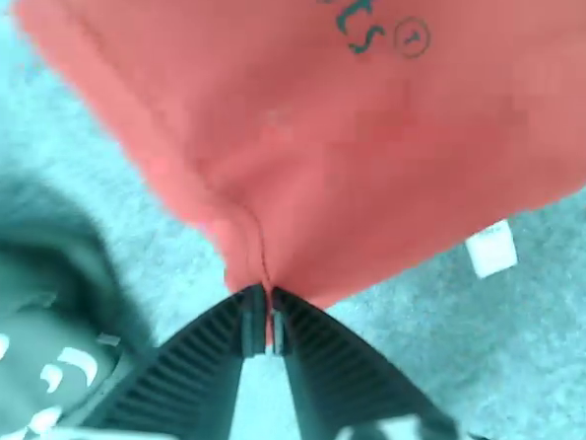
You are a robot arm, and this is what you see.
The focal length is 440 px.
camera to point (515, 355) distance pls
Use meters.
0.211m
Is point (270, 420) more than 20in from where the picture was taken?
no
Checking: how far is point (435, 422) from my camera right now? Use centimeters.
7.7cm
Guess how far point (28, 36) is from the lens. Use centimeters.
16.3cm
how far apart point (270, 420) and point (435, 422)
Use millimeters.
163mm
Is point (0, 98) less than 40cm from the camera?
yes
